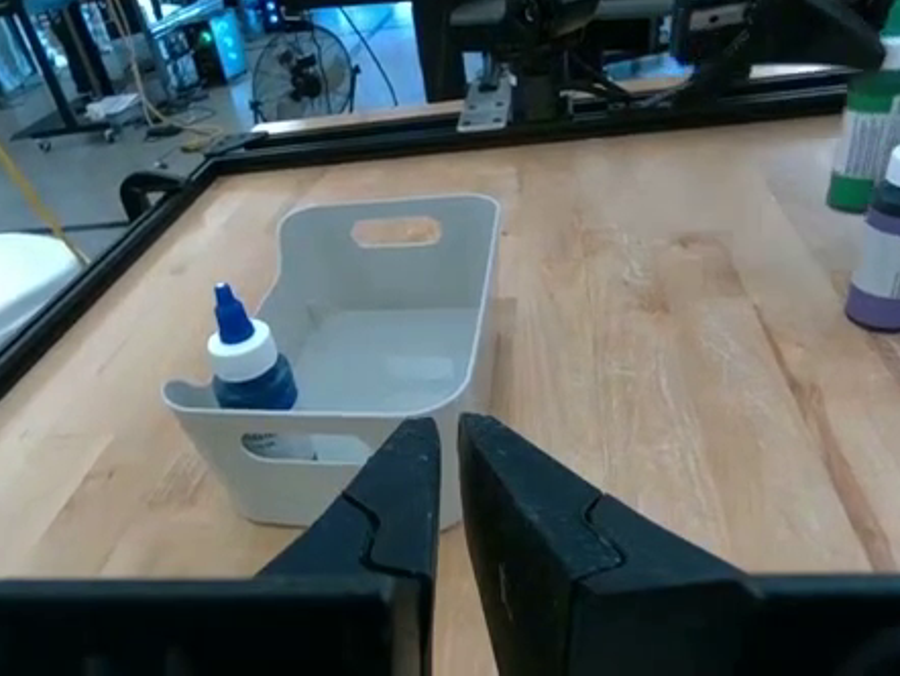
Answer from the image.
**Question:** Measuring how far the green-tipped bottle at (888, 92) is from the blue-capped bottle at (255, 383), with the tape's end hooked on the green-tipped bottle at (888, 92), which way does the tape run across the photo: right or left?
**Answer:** left

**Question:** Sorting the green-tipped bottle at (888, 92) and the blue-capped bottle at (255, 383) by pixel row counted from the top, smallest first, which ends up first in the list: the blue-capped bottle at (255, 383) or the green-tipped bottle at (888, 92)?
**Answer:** the green-tipped bottle

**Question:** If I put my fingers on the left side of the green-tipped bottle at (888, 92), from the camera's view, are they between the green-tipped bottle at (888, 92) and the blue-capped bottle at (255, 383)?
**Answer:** yes

